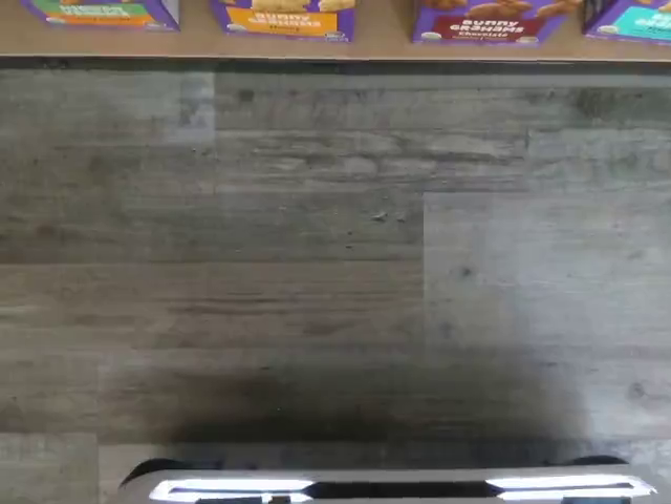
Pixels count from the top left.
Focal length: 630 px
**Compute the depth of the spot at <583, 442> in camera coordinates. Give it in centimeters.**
76.2 cm.

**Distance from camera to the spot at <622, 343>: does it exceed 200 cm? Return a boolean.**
False

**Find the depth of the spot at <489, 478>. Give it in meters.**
0.511 m.

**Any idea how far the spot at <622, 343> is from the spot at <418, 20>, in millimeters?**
444 mm.

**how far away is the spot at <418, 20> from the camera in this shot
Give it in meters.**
0.620 m.

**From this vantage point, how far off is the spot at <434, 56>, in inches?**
27.1 in.

